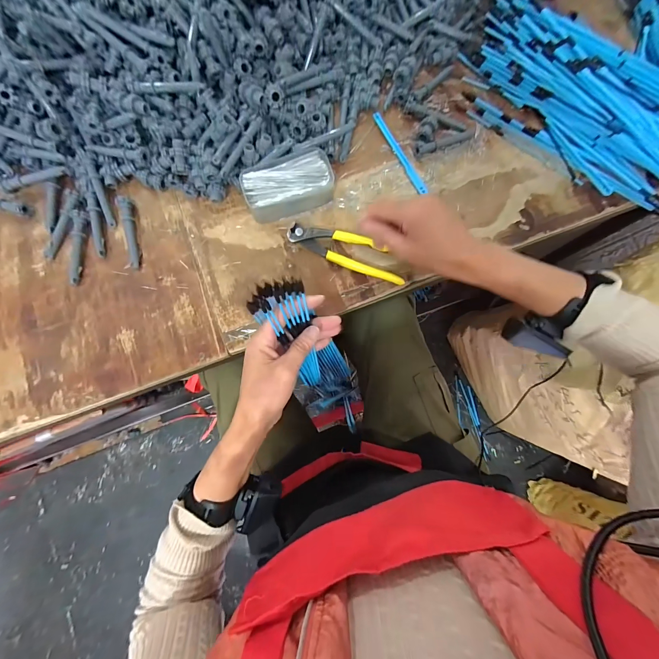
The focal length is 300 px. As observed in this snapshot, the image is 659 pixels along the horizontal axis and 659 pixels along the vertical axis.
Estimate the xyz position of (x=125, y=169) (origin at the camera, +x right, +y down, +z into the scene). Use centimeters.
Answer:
(-27.9, -21.8, 41.0)

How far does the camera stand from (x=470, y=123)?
45.4cm

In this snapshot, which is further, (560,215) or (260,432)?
(560,215)

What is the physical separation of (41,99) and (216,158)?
0.797 ft

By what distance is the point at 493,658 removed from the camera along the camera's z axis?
0.500 ft

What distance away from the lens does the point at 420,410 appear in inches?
18.49

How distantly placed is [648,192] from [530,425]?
0.586m

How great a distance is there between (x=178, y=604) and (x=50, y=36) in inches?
26.55

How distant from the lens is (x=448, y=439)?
18.83 inches

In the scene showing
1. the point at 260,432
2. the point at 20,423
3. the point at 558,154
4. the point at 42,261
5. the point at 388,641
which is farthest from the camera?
the point at 558,154

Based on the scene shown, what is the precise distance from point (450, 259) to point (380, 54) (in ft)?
1.210

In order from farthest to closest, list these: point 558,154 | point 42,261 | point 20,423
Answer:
1. point 558,154
2. point 42,261
3. point 20,423

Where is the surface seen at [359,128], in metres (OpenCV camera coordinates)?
(0.044, -0.300, 0.449)

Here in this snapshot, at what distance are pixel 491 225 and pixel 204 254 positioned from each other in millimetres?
402

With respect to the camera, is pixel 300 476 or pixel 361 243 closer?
pixel 361 243

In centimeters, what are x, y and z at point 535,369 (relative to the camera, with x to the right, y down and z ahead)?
(45.9, 8.8, 66.8)

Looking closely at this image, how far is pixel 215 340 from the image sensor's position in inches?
15.16

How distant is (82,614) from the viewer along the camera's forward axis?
1039 mm

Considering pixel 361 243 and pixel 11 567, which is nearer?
pixel 361 243

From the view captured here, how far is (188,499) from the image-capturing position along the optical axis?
0.305 m

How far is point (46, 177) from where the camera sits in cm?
40.5

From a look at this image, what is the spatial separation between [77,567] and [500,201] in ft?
5.431

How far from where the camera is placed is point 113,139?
40.0 cm
